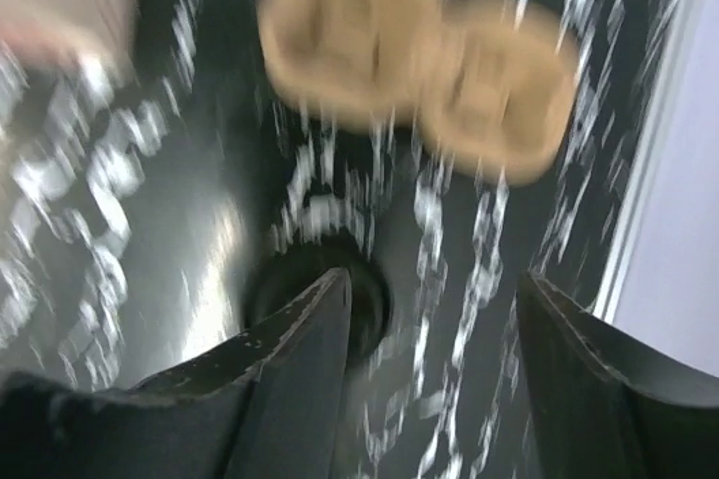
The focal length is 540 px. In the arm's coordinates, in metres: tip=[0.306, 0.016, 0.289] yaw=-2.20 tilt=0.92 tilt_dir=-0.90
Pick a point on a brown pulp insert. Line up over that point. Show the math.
Brown pulp insert: at (497, 97)
Spot straight below the gripper: (319, 236)
Gap right in the image ≈ 0.131 m
Gap up in the image ≈ 0.107 m
Image right, in the arm's axes = (cos(yaw), sin(yaw)) = (cos(-2.20), sin(-2.20)) = (-0.589, -0.808)
Image up, in the arm's axes = (-sin(yaw), cos(yaw)) = (0.808, -0.589)
Move = gap right × image right + gap up × image up = 0.131 × (-0.589, -0.808) + 0.107 × (0.808, -0.589) = (0.009, -0.169) m
New position = tip + move = (0.306, 0.016) + (0.009, -0.169) = (0.315, -0.153) m
Length of the move = √(0.009² + (-0.169)²) = 0.169 m
Lined up before the move (within 0.02 m)? 0.169 ≥ 0.02, so no
